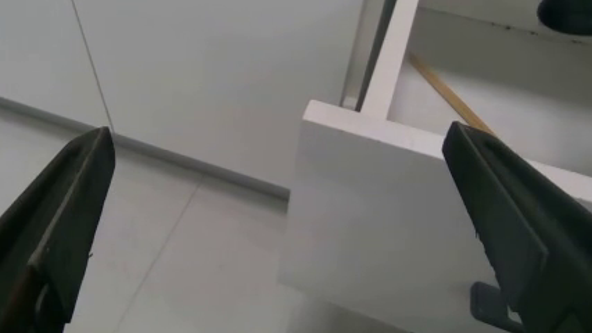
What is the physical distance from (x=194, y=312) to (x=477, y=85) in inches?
20.38

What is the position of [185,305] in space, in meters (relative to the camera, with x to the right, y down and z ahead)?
(-0.179, 0.223, 0.703)

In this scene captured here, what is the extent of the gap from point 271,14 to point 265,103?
0.128m

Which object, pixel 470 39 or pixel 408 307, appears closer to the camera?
pixel 408 307

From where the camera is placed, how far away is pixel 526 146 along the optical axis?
489 millimetres

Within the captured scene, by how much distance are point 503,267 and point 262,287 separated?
0.665m

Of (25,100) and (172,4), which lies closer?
(172,4)

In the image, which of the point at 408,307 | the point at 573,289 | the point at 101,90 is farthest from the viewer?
the point at 101,90

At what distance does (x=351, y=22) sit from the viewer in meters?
0.464

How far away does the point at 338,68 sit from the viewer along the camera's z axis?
507mm

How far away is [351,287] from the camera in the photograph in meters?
0.387

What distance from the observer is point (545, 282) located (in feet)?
0.302

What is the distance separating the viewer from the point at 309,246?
362mm

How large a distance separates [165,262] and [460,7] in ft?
1.939

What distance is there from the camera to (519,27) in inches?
24.75

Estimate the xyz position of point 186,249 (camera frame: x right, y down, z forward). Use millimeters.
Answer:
(-190, 142, 756)

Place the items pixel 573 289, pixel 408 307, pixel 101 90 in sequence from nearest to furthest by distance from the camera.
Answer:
pixel 573 289 → pixel 408 307 → pixel 101 90

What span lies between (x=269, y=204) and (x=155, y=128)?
252 mm

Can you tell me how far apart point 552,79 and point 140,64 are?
52.0cm

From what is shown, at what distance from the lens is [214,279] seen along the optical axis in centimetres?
73.3

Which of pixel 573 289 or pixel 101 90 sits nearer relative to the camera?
pixel 573 289

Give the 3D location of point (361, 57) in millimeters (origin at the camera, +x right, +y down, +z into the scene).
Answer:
(68, -118, 495)

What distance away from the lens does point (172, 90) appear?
617mm
